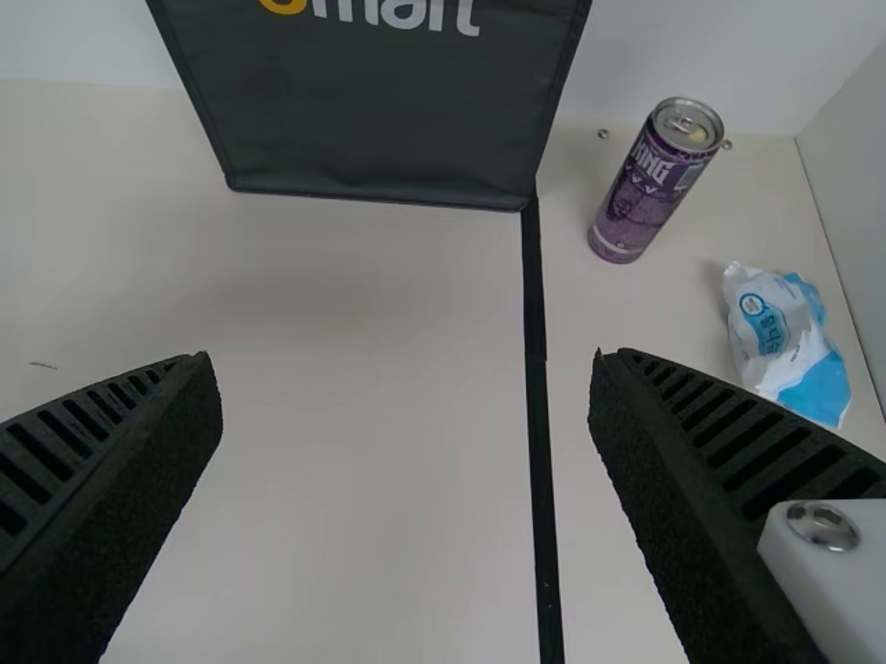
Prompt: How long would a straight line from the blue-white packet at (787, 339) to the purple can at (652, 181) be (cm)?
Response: 17.2 centimetres

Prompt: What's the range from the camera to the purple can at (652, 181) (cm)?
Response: 41.9 centimetres

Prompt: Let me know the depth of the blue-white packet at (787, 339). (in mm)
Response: 441 millimetres

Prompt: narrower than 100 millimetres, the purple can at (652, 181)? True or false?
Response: true

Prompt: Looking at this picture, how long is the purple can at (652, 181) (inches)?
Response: 6.2 inches

